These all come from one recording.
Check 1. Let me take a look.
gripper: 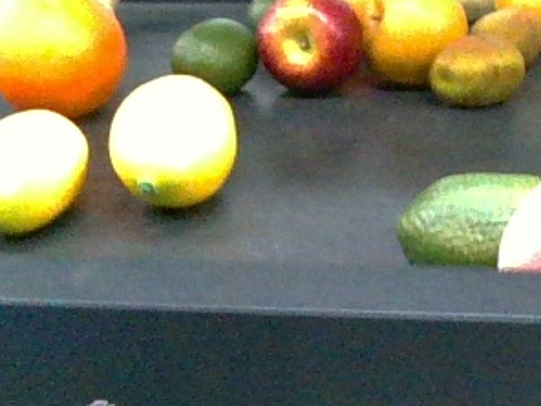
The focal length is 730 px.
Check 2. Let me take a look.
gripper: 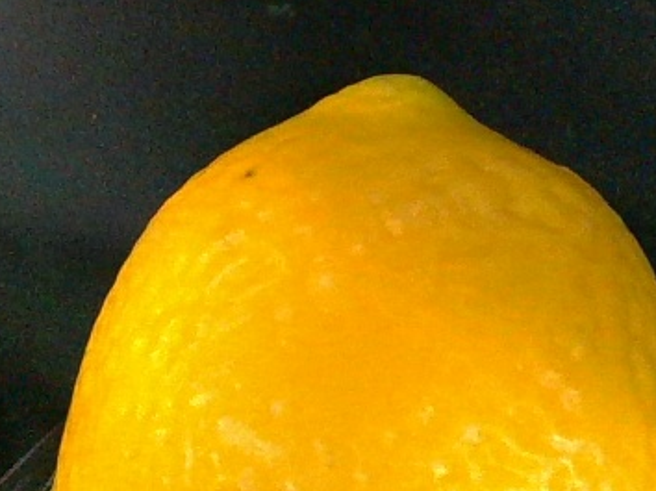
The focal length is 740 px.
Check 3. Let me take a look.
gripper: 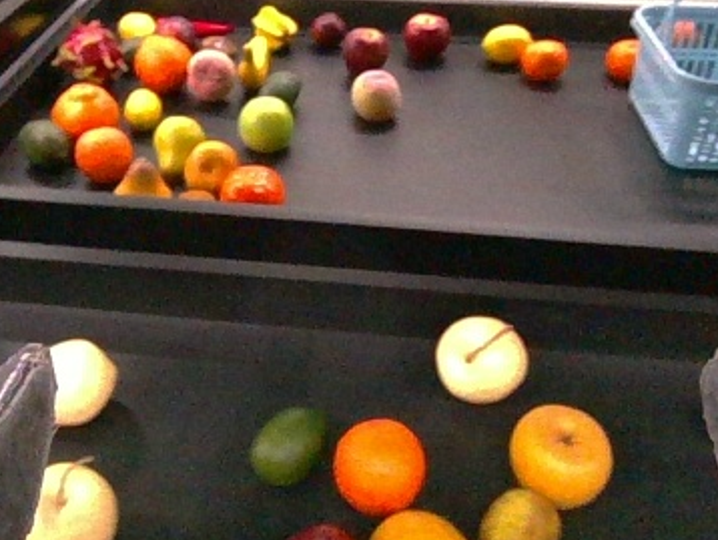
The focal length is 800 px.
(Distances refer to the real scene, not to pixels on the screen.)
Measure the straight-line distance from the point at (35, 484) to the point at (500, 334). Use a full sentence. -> In the real scene, the point at (35, 484) and the point at (500, 334) are separated by 739 millimeters, point to point.
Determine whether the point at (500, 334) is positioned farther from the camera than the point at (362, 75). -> no
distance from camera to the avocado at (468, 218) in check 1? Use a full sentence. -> The avocado at (468, 218) in check 1 has a depth from the camera of 298 millimeters.
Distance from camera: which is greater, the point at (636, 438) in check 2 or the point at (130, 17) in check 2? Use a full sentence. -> Of the point at (636, 438) in check 2 and the point at (130, 17) in check 2, the one farther from the camera is the point at (130, 17) in check 2.
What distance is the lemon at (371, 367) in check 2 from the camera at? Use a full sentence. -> Seen from the camera, the lemon at (371, 367) in check 2 lies at a depth of 60 millimeters.
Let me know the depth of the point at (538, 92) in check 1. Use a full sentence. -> The range from the camera to the point at (538, 92) in check 1 is 569 millimeters.
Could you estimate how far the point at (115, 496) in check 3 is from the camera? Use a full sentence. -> The point at (115, 496) in check 3 has a depth from the camera of 718 millimeters.
